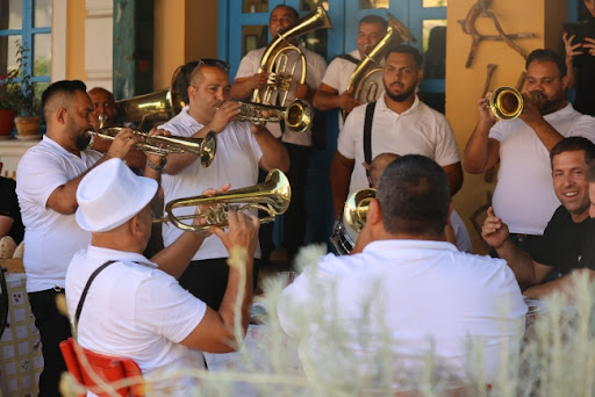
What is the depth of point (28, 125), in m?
7.156
